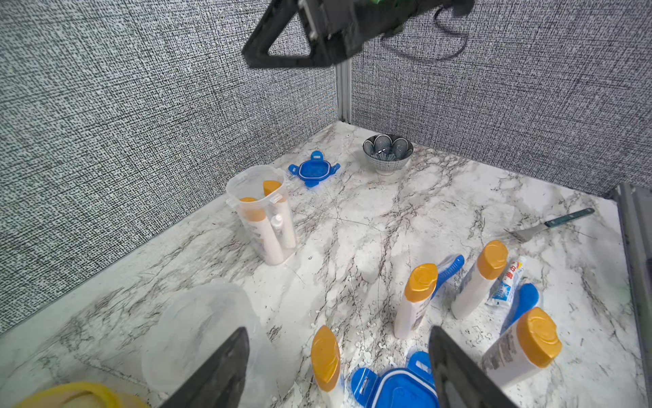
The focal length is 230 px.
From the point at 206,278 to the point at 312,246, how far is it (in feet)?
0.570

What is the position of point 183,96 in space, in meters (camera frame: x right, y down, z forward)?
(-0.282, -0.194, 0.426)

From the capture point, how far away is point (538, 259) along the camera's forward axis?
36.4 centimetres

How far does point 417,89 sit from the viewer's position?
632 millimetres

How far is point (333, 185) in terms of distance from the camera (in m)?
0.510

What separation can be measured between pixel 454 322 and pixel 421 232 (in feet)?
0.486

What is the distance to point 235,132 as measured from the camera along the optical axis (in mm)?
527

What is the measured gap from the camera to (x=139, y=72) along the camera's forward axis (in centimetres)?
36.8

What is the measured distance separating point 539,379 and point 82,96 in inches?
27.29

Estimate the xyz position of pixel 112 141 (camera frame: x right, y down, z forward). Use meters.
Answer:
(-0.363, -0.102, 0.374)

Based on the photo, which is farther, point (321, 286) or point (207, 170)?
point (207, 170)

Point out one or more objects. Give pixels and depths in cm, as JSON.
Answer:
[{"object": "dark patterned bowl", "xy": [387, 152], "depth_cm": 56.1}]

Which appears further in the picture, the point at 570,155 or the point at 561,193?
the point at 570,155

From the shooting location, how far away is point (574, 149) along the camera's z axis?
1.658 feet

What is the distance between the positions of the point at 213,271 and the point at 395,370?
29.7 cm

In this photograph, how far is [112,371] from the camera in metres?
0.276

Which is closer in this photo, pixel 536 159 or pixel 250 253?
pixel 250 253

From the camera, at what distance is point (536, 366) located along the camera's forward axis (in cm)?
18.5
